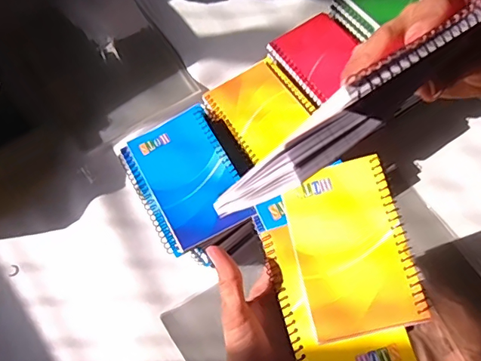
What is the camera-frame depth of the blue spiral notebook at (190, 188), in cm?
46.0
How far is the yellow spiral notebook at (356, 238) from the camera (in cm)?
35.8
